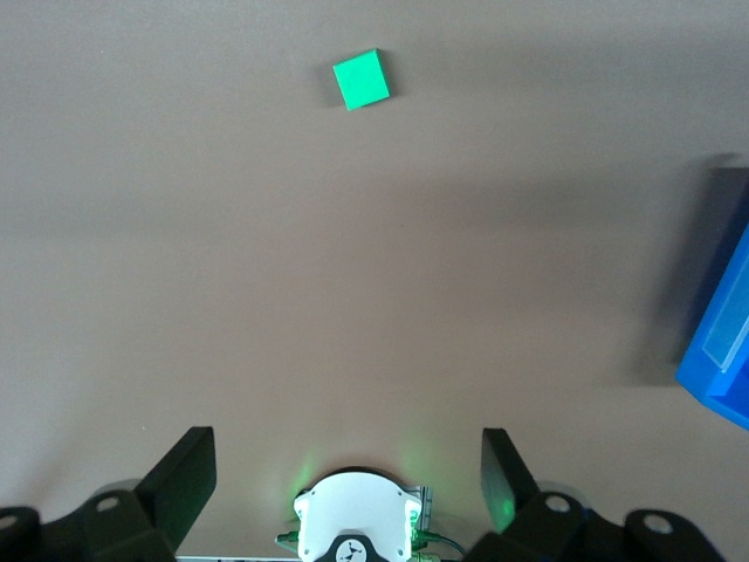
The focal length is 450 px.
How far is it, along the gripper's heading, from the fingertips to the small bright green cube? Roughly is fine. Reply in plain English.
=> Projected onto the approach axis, the distance from the fingertips to the small bright green cube comes to 201 millimetres.
